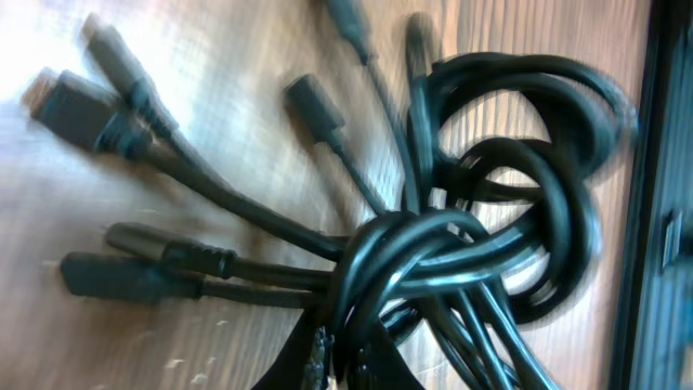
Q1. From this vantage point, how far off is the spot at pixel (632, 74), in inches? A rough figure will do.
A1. roughly 10 inches

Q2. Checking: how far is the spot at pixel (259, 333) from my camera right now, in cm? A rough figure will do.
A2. roughly 14 centimetres

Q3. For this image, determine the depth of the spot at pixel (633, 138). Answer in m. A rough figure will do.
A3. roughly 0.26 metres

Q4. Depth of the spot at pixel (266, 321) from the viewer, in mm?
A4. roughly 138 millimetres

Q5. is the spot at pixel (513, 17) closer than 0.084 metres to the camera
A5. no

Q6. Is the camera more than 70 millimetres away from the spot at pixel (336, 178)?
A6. yes

